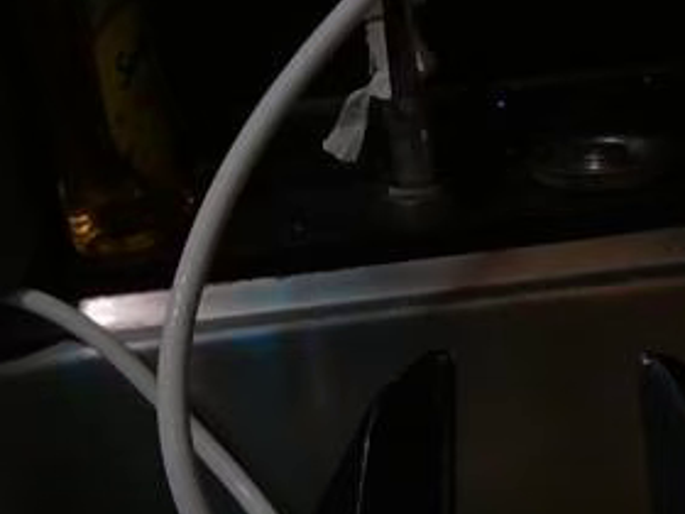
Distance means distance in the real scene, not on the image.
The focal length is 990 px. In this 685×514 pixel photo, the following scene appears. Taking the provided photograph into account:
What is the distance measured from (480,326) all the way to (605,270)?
0.223 ft

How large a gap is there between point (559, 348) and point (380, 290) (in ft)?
0.303

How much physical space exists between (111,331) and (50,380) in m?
0.035

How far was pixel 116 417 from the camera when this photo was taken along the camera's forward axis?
0.494 meters

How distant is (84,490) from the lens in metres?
0.501

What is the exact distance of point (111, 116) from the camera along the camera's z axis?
1.644 feet

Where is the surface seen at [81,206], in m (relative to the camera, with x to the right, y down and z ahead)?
(-0.129, -0.026, 0.515)

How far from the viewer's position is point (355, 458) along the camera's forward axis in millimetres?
87

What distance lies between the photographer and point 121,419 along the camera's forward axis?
494 millimetres

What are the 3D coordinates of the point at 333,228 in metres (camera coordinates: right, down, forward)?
(-0.003, -0.016, 0.524)

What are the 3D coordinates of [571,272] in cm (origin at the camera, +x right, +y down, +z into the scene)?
(11.3, 0.7, 48.0)

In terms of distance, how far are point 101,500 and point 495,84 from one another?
306 millimetres

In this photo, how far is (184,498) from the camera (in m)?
0.362

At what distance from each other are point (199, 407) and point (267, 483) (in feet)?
0.169

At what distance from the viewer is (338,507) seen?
8.2 cm

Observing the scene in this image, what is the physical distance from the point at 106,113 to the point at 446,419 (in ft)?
1.427

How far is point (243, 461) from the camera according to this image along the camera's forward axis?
499 millimetres

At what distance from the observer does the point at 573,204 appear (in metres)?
0.514
